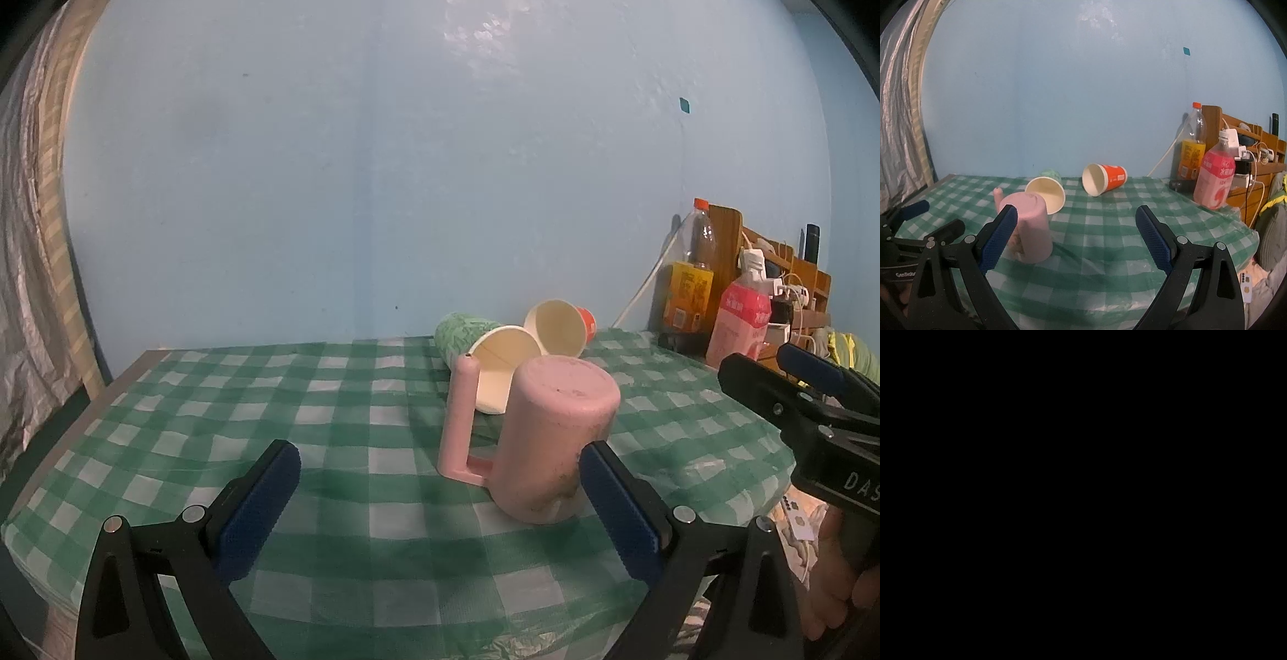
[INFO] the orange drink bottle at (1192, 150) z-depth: 373 mm
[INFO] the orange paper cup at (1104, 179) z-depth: 360 mm
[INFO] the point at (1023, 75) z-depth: 402 mm
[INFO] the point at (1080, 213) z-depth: 327 mm
